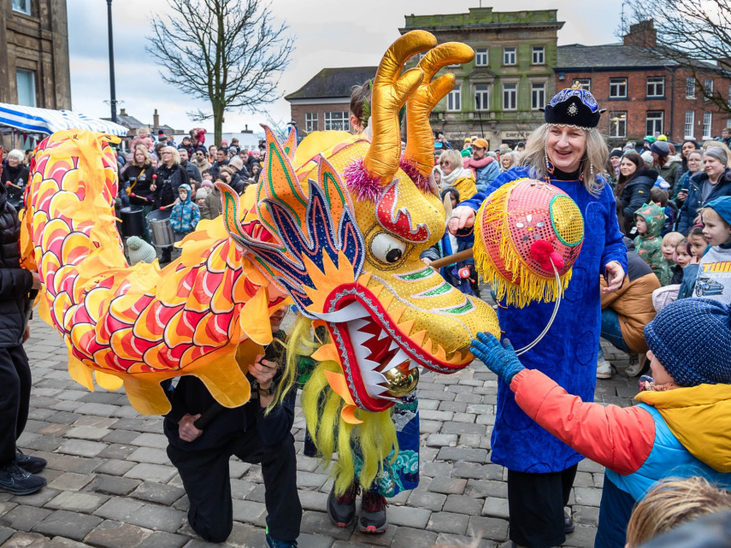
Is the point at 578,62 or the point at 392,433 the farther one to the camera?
the point at 578,62

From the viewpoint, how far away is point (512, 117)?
4355 centimetres

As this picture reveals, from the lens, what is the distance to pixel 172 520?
11.9 ft

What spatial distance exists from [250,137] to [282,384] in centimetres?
3273

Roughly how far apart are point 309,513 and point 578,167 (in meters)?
2.19

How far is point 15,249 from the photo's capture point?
3.88 metres

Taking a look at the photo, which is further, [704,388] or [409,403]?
[409,403]

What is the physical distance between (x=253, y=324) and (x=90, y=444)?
282cm

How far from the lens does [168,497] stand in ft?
12.6

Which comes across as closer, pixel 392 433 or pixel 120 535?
pixel 392 433

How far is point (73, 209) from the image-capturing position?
2818 millimetres

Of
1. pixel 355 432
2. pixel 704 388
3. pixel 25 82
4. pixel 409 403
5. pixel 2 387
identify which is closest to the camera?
pixel 704 388

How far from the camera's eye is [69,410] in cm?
523

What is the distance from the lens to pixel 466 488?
154 inches

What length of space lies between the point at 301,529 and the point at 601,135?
2.33 m

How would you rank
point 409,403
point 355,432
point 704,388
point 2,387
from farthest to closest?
point 2,387, point 409,403, point 355,432, point 704,388

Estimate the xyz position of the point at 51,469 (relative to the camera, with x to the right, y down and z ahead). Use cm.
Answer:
(-190, 119, 420)

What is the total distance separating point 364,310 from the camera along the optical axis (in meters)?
2.27

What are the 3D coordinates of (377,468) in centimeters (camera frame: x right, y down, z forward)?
(5, 76, 271)

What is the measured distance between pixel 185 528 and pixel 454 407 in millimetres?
2345

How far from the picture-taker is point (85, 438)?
15.4ft

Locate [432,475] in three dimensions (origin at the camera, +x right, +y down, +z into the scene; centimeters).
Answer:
(39, 117, 407)

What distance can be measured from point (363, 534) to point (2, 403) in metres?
2.12
